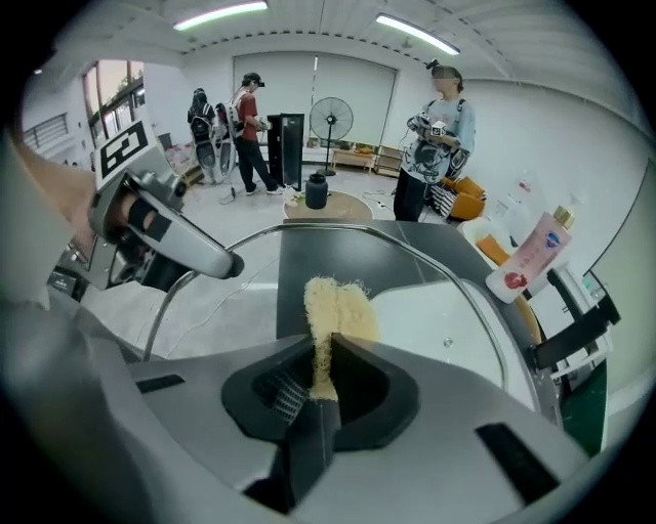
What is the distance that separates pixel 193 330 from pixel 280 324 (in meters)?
1.073

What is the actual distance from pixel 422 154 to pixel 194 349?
2.002 meters

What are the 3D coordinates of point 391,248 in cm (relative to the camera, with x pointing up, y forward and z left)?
(2.5, 27.6, -11.7)

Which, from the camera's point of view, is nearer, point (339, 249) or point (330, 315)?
point (330, 315)

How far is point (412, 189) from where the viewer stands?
1.021 m

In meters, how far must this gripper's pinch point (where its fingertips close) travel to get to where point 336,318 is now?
0.018

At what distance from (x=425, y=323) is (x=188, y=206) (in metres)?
2.961

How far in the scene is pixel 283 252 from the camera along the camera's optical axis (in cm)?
24.2

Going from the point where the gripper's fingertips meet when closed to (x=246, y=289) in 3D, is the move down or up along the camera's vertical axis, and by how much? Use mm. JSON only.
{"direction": "down", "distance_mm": 142}

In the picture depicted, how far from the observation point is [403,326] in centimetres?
18.3

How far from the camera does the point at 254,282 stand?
3.493 feet

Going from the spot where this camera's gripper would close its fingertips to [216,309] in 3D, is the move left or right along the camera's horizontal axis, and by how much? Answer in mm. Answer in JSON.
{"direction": "left", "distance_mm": 734}

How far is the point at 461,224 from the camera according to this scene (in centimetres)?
156.6

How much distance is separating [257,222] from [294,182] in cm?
96.5

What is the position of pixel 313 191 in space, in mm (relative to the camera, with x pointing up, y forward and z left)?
(410, 859, 86)

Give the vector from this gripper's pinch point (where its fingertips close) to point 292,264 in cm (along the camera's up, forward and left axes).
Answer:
(4.9, 12.1, 4.5)

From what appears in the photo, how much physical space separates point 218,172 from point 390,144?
148.55 inches

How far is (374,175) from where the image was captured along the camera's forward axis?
128.31 inches

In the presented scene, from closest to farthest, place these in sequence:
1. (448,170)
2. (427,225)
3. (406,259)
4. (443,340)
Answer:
(443,340)
(406,259)
(427,225)
(448,170)

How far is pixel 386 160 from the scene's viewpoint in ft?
10.717

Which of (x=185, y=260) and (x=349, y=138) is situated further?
(x=349, y=138)

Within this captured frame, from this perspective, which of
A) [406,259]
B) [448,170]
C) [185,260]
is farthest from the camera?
[448,170]

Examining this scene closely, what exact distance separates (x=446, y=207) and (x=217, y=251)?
284.8 cm

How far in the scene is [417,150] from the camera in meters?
0.910

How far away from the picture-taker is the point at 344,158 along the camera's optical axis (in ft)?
10.176

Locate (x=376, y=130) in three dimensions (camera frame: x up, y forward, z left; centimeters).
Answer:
(316.8, 298.1, -117.3)

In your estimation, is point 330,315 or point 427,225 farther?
point 427,225
